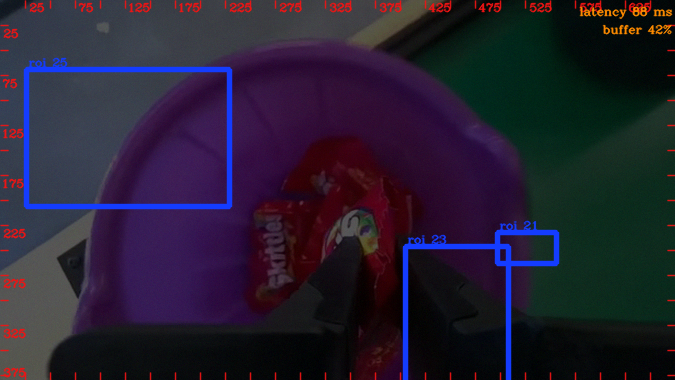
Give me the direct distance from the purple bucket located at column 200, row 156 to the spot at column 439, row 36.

The Euclidean distance from the purple bucket located at column 200, row 156 to the spot at column 439, row 36 measures 0.207 metres.

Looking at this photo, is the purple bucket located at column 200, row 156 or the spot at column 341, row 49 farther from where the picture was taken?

In this photo, of the purple bucket located at column 200, row 156 and the spot at column 341, row 49, the more distant one is the purple bucket located at column 200, row 156.

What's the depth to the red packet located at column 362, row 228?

The distance from the camera to the red packet located at column 362, row 228 is 0.101 metres.

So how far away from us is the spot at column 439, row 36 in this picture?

The camera sees the spot at column 439, row 36 at a depth of 0.276 metres.

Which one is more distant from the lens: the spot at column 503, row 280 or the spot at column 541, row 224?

Comparing the spot at column 503, row 280 with the spot at column 541, row 224, the object at greater depth is the spot at column 541, row 224.

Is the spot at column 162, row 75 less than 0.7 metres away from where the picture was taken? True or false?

false

